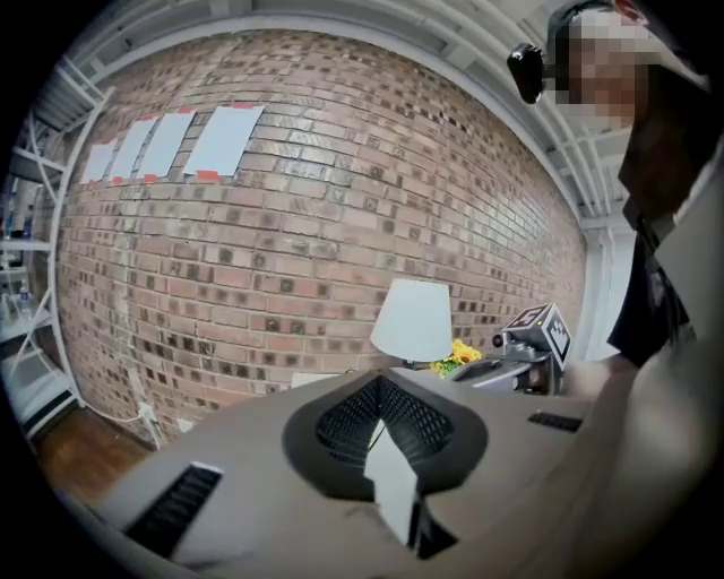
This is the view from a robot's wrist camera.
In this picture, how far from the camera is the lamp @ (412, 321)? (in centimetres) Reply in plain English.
The camera is separated from the lamp @ (412, 321) by 35.6 centimetres.

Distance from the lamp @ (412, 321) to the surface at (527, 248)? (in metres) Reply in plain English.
Measured point to point, the surface at (527, 248) and the lamp @ (412, 321) are 1.067 metres apart.

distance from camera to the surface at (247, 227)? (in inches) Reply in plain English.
From where the picture was taken, the surface at (247, 227) is about 16.4 inches away.

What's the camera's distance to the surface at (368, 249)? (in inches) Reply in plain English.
The distance between the lens and the surface at (368, 249) is 21.2 inches.

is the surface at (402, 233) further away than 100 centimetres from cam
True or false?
False

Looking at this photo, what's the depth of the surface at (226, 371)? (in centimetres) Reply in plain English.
The estimated depth of the surface at (226, 371) from the camera is 41.6 centimetres.

